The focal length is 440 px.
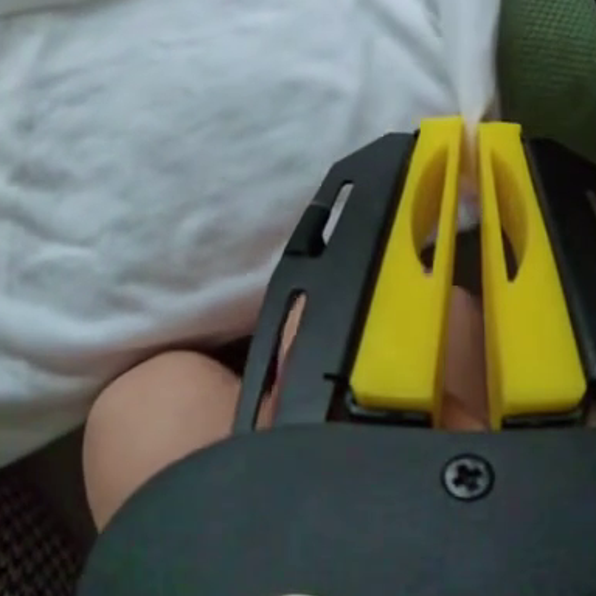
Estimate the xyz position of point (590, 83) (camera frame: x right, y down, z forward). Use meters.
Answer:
(0.226, -0.164, 0.261)

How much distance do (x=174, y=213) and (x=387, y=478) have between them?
0.24 metres

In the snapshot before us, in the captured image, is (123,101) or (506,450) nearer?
(506,450)

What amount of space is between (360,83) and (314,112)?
3.6 cm

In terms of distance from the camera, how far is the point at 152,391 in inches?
10.36

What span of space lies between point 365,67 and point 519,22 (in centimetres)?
13.5

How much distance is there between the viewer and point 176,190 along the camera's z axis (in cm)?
26.5

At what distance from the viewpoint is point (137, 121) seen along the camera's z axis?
26.1cm

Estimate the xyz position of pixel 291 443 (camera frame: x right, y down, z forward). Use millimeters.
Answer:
(-2, 21, 65)

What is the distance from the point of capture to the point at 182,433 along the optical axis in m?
0.24

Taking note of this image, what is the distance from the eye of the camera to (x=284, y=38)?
0.26 meters

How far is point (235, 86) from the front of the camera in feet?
0.84

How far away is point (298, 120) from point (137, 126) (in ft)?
0.34

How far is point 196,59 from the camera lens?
0.26 m

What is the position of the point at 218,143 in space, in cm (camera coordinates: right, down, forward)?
(-5.2, -8.8, 26.0)

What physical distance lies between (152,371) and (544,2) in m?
0.39

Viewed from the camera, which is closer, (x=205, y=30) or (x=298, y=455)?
(x=298, y=455)

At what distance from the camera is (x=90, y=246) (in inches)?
10.64

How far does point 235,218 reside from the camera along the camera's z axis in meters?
0.27

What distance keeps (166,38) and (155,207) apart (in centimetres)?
10.9

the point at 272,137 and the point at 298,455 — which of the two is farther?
the point at 272,137
